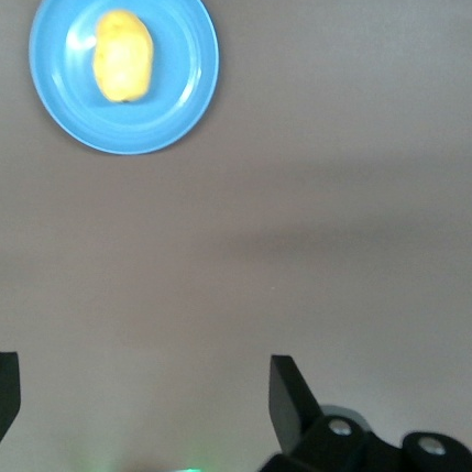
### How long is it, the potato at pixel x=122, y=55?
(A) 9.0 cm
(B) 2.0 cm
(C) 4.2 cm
A

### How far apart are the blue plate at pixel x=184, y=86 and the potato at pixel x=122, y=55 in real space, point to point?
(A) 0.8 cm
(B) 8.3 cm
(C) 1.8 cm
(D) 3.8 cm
B

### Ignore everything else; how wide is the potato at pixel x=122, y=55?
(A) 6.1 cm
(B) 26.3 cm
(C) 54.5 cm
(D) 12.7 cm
A

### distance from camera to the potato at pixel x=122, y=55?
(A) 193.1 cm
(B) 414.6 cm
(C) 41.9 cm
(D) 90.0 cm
C

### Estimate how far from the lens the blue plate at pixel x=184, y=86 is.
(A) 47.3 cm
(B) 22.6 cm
A

